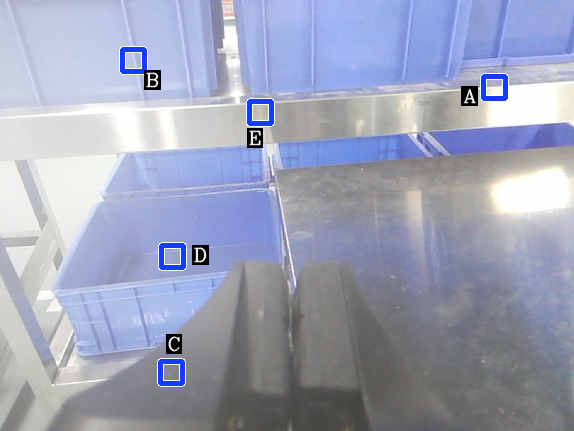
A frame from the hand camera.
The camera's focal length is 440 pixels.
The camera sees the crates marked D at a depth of 107.7 cm.
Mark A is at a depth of 57.0 cm.
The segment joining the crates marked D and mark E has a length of 63.8 cm.
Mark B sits 57.5 cm from the camera.
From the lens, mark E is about 53.9 cm away.
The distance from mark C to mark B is 56.9 cm.
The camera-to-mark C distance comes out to 7.1 cm.
